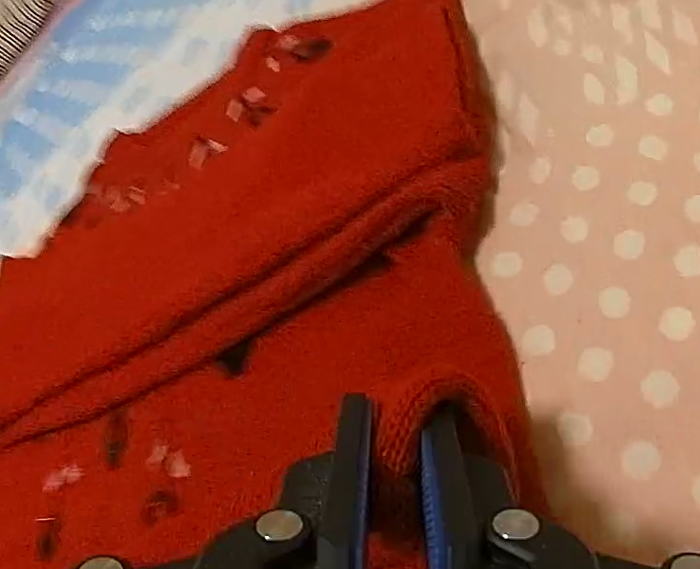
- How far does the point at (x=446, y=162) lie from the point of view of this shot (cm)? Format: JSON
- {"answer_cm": 20.2}
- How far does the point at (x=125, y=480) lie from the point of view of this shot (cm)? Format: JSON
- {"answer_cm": 23.3}
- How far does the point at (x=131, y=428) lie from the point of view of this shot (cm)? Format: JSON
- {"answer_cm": 25.1}
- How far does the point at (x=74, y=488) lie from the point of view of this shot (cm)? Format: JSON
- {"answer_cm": 25.3}
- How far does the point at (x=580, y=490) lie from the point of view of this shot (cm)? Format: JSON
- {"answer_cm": 13.4}
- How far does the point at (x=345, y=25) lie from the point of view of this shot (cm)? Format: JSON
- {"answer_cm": 31.6}
